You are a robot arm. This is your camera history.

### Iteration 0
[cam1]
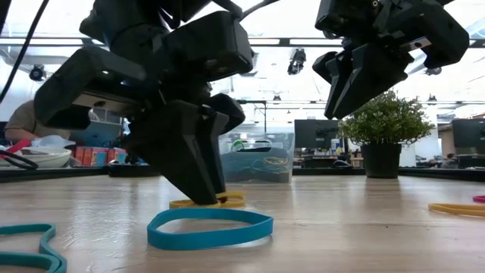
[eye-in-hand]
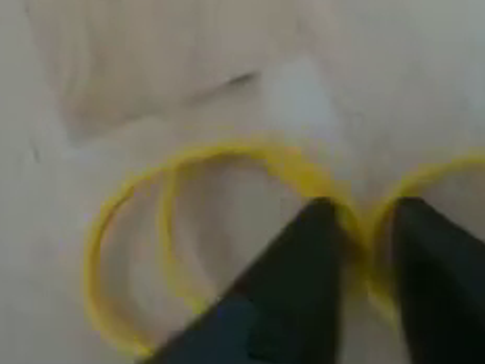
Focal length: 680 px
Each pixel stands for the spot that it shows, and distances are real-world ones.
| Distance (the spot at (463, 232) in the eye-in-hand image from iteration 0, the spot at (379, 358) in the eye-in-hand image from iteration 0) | 1.1 inches |

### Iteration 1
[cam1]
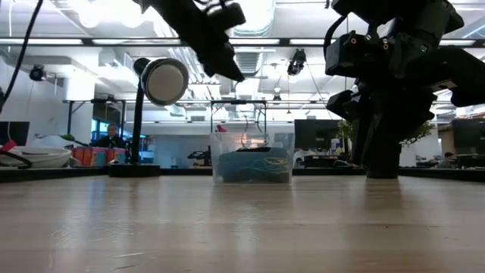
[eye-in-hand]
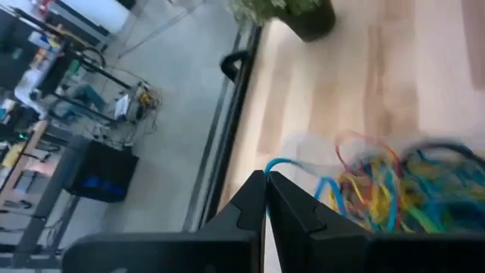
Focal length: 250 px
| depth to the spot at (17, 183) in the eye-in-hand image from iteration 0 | 4.6 inches |
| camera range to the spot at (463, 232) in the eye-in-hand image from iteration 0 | 3.6 inches |
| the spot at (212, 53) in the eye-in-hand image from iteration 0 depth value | 4.4 inches |
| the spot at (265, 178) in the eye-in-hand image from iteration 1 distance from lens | 3.8 inches |
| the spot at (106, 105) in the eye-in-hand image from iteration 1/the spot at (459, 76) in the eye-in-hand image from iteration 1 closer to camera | the spot at (459, 76) in the eye-in-hand image from iteration 1 |
